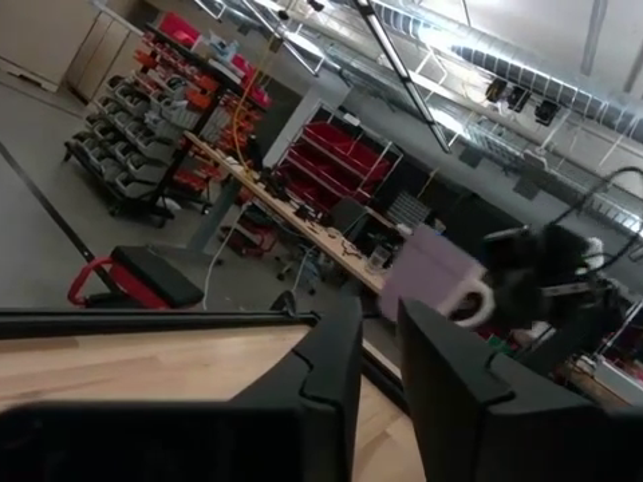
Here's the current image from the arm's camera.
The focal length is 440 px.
Q: Let me know the depth of pixel <545, 122>. In meters, please.
A: about 3.85 m
Q: How far back from the lens is pixel <107, 379> (meters)?
A: about 0.41 m
Q: How much distance separates the camera from pixel <190, 208> (meters)?
A: about 3.89 m
Q: Tell me how far into the scene pixel <595, 36> sits, measured from the camera. In meters, please.
A: about 2.85 m
Q: Quick check: how far is pixel <190, 208> from pixel <415, 174> (meters)?
A: about 2.44 m
Q: Give the depth of pixel <415, 174> relative to the camera. In meters, please.
A: about 4.82 m
Q: How far off is pixel <448, 91> from pixel <545, 122> (meters)?
A: about 1.06 m
